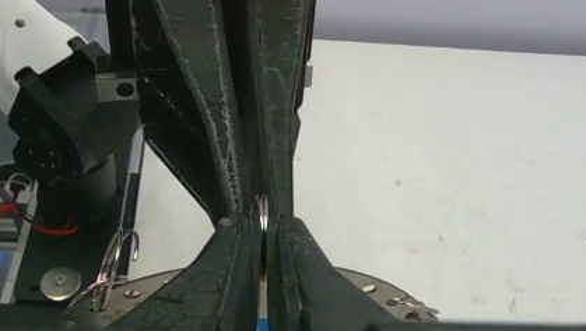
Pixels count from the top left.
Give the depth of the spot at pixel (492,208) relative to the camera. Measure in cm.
58.2
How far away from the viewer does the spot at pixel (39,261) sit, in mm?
467
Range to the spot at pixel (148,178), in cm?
55.0
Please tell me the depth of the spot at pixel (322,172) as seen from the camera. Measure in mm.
585
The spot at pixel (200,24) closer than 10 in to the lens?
yes
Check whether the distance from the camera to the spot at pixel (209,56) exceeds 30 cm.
no
